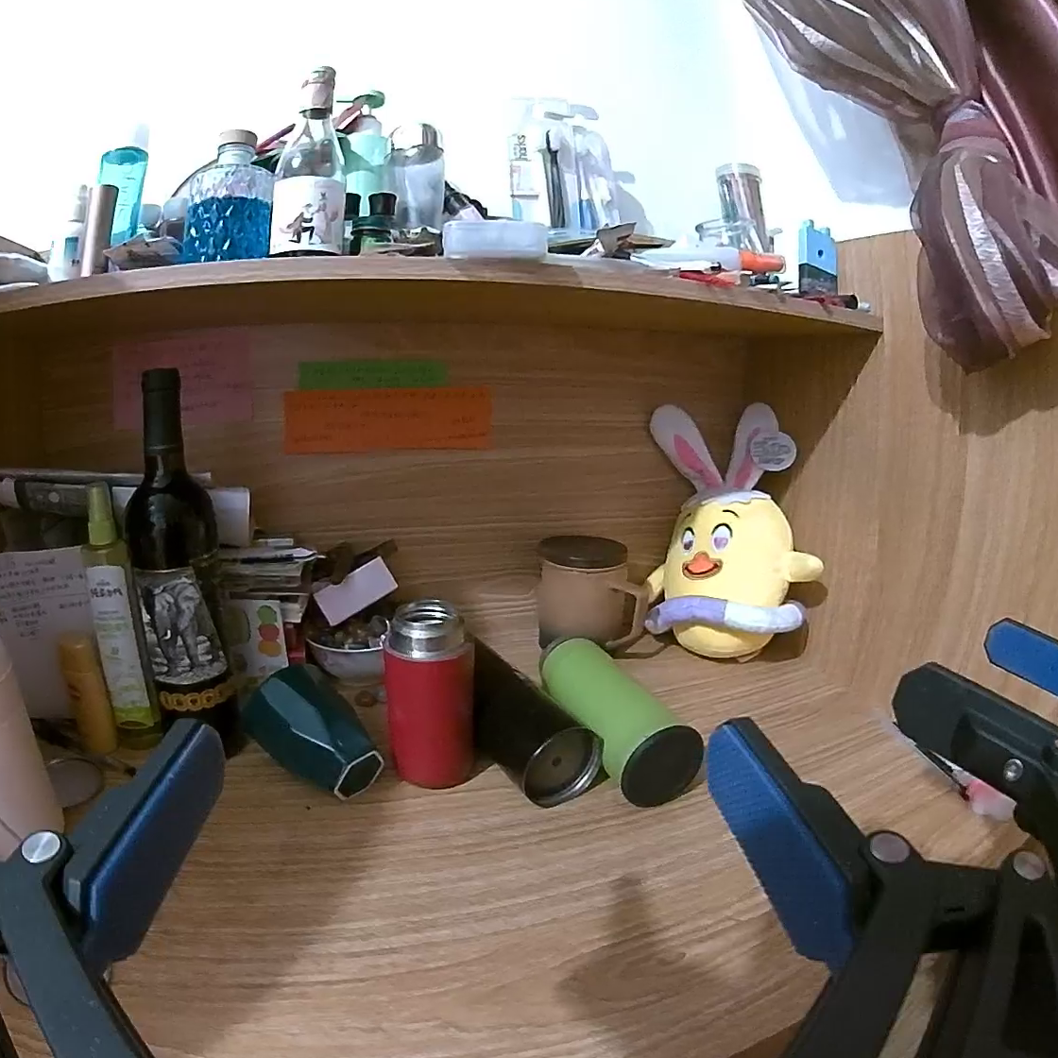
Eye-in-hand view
point-to-point distance the desk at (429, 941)–the dark teal cup at (313, 730) (cm): 16.6
point-to-point distance the shelf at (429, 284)–the spray bottle at (112, 610) (cm): 33.0
point-to-point distance the wine bottle at (176, 572)–the black tumbler at (537, 733) (cm): 26.7
point-to-point distance the green tumbler at (618, 719)–the yellow plush chick at (731, 582) (cm): 22.9
point-to-point distance the beige lidded mug at (582, 591)–the red flask at (429, 695) (cm): 24.0
sensor-to-black tumbler at (537, 733) distance (cm): 36.8
farthest of the desk and the wine bottle at (176, 572): wine bottle
larger camera distance the yellow plush chick or the shelf: yellow plush chick
